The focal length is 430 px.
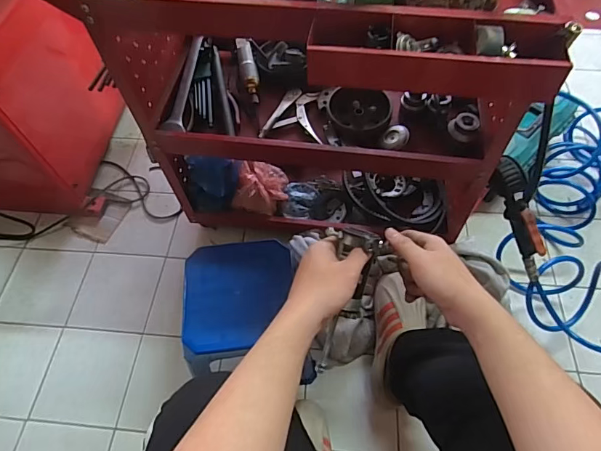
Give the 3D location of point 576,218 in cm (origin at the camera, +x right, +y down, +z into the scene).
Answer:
(77.2, -2.3, 119.7)

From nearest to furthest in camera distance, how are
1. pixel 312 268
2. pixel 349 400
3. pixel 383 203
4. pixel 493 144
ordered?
pixel 312 268 → pixel 493 144 → pixel 349 400 → pixel 383 203

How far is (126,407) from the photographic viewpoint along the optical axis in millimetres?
1007

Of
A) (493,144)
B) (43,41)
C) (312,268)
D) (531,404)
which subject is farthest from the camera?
(43,41)

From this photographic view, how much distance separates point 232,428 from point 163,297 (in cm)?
79.5

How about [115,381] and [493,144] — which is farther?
[115,381]

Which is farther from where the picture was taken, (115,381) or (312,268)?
(115,381)

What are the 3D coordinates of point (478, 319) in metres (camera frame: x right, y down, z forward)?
(0.191, 0.098, 0.469)

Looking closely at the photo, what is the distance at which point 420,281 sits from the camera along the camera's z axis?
502mm

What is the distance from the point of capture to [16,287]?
1165mm

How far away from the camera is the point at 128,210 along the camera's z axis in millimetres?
1264

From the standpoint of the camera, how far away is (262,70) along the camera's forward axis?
0.974m

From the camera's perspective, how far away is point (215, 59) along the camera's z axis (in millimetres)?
983

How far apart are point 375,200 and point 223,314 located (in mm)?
481

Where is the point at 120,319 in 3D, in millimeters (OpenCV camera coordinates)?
(-453, 231, 1107)

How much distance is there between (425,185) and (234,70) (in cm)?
58.5

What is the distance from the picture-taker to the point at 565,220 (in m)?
1.218

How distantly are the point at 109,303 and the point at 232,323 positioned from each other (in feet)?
1.577

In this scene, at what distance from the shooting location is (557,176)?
3.674 feet

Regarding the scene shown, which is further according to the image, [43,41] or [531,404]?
[43,41]

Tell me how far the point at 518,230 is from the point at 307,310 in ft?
1.917

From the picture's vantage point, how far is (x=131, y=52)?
763 mm

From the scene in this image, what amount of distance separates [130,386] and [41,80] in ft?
3.158
